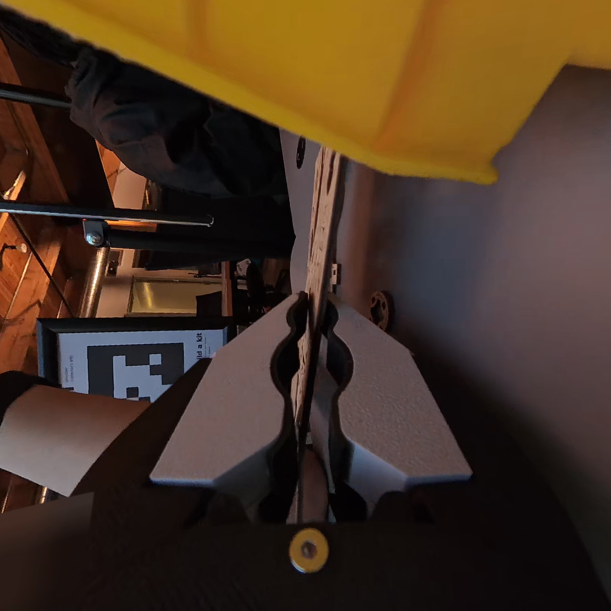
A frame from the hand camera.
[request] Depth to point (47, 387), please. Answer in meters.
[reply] 0.228 meters
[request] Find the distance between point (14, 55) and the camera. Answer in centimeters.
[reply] 385.0 centimeters
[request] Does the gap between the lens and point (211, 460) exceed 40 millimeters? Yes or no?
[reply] yes
